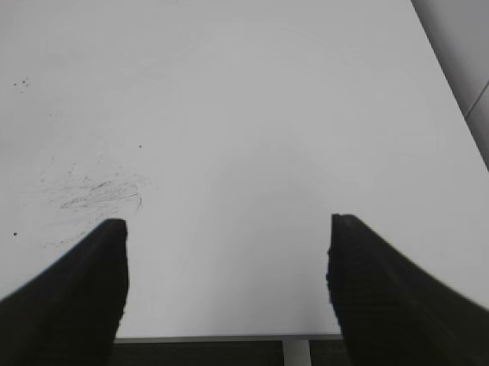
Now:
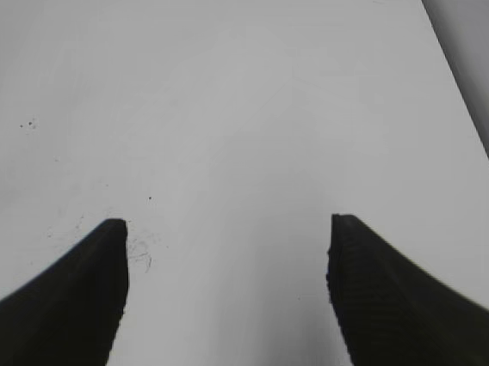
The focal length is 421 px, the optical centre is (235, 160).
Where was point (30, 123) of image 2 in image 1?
[24, 81]
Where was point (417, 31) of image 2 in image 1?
[396, 0]
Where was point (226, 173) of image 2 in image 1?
[214, 125]
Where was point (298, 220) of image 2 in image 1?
[282, 165]
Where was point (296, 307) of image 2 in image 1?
[279, 239]
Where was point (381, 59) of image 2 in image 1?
[362, 25]
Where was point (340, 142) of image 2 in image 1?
[322, 97]
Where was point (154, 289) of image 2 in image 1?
[144, 226]
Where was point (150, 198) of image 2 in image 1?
[140, 146]
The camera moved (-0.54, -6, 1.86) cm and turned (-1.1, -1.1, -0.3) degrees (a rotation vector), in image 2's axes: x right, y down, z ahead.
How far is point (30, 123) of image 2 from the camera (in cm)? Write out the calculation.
Same point in image 1: (24, 81)
Lens distortion: small
Without the rotation = (24, 81) rotated by (1.1, 1.1, 0.3) degrees = (34, 72)
Disparity in y = 72 - 123 = -51 px
Pixels from centre = 72 - 160 = -88 px
Depth = (focal length * move down - pixels from centre * move ahead) / disparity = (421 * (-6) - (-88) * 1.86) / (-51) = (-2526 - (-163.68)) / (-51) = -2362.32 / (-51) = 46.3 cm
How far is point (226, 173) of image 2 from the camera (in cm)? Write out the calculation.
Same point in image 1: (214, 125)
Lens distortion: small
Without the rotation = (214, 125) rotated by (1.1, 1.1, 0.3) degrees = (222, 117)
Disparity in y = 117 - 173 = -56 px
Pixels from centre = 117 - 160 = -43 px
Depth = (focal length * move down - pixels from centre * move ahead) / disparity = (421 * (-6) - (-43) * 1.86) / (-56) = (-2526 - (-79.98)) / (-56) = -2446.02 / (-56) = 43.7 cm
